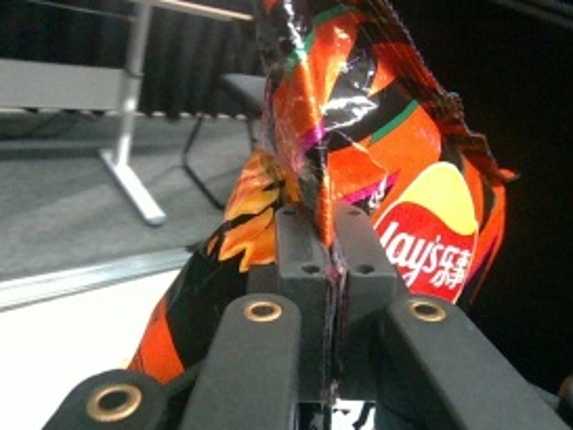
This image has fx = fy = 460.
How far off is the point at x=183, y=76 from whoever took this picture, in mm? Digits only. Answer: 2190
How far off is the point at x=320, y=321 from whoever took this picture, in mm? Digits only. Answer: 81
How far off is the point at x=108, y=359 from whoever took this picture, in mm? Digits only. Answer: 279
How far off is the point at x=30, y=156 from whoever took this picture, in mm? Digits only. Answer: 1677
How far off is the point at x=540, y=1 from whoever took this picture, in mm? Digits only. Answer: 972
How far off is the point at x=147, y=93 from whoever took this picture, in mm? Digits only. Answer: 2148
